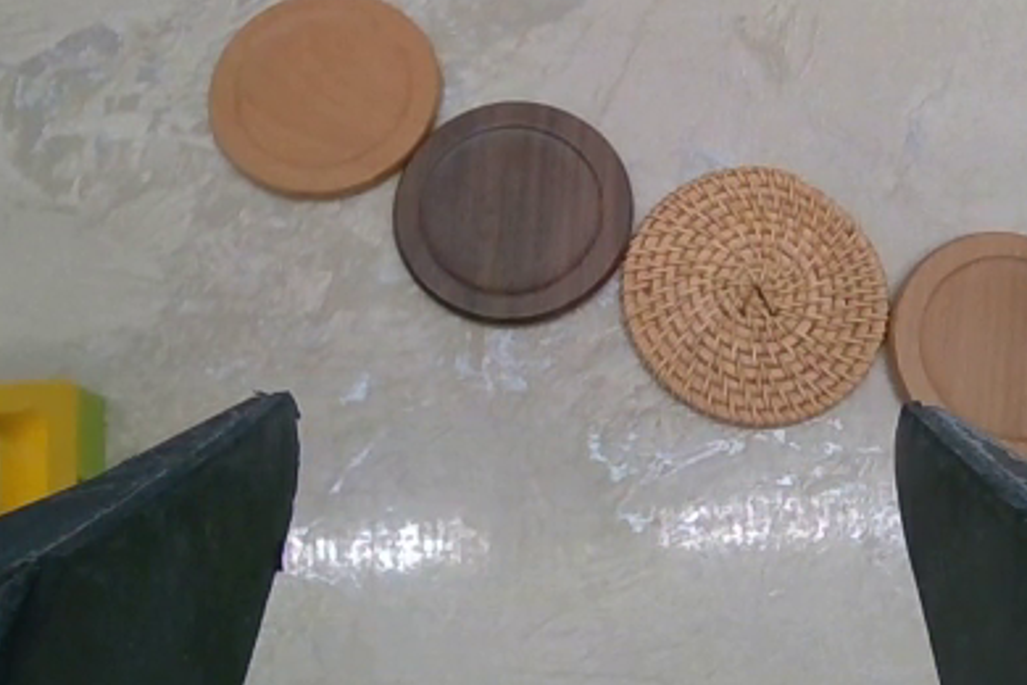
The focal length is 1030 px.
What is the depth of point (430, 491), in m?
0.35
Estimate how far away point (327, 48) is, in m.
0.41
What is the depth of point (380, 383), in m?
0.37
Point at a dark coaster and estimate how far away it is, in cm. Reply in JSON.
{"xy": [514, 206], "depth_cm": 38.6}
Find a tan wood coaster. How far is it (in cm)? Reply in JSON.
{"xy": [327, 82], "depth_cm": 40.2}
